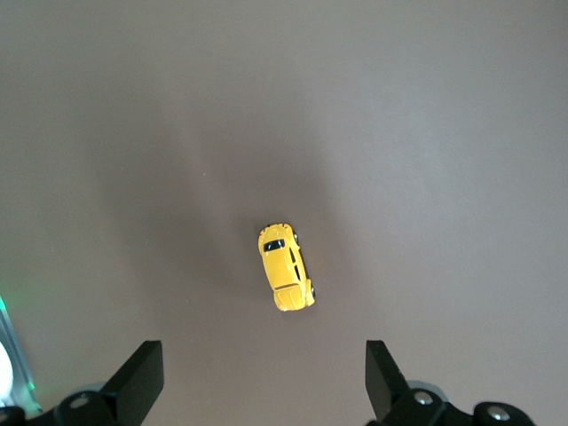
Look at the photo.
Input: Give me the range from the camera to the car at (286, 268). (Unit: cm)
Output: 38.8 cm
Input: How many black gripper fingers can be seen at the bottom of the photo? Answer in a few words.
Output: Two fingers
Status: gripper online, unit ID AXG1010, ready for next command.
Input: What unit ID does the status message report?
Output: The status message reports unit ID AXG1010.
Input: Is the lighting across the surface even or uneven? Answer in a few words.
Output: Uneven, with soft shadows
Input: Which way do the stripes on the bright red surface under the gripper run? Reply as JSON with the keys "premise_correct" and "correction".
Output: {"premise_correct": false, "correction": "The surface is plain grey, with no stripes."}
